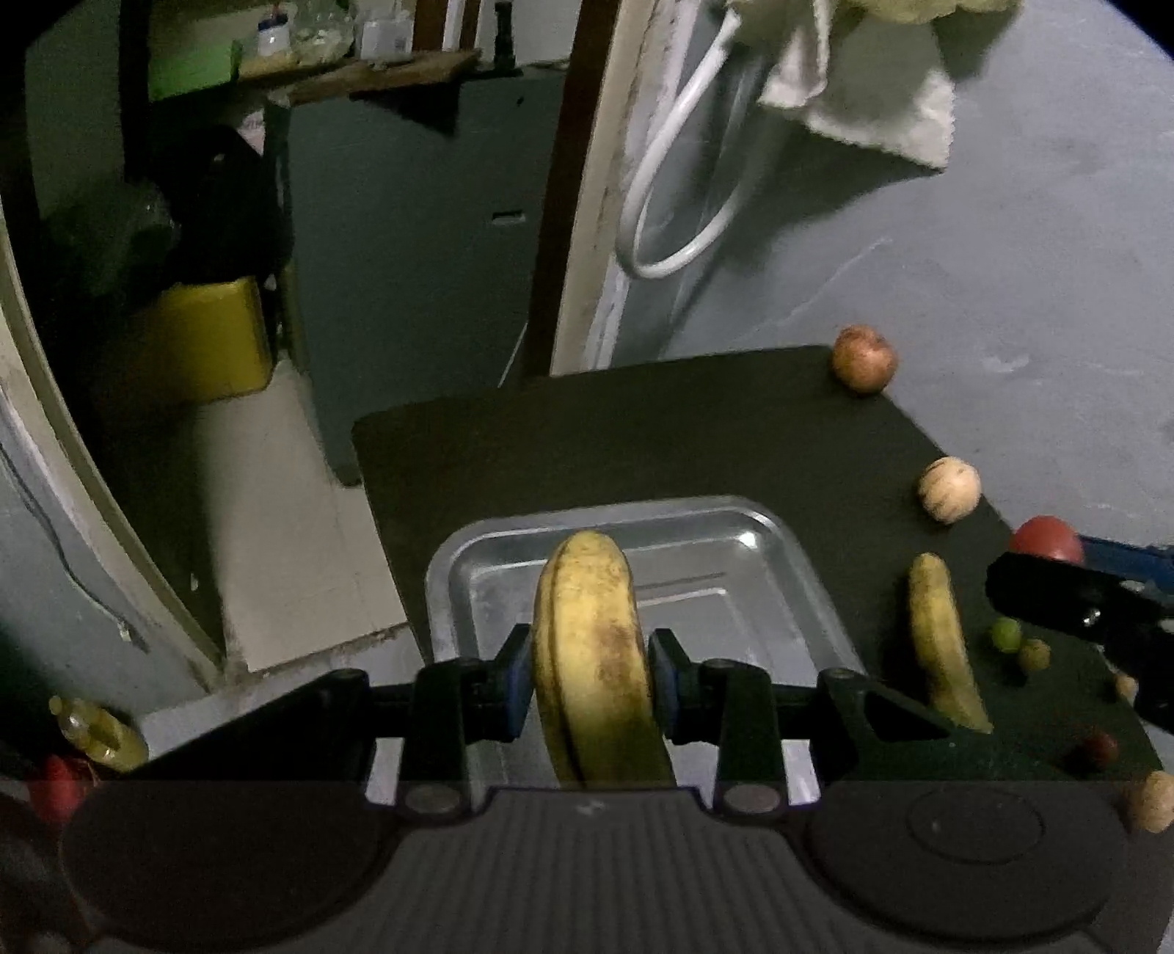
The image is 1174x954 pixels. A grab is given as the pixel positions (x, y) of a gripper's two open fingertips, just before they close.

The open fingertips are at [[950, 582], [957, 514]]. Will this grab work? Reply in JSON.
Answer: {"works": false, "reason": "finger_hits_object"}

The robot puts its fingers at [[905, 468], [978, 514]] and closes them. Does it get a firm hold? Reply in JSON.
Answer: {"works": true}

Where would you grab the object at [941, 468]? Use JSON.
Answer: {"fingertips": [[914, 470], [973, 515]]}

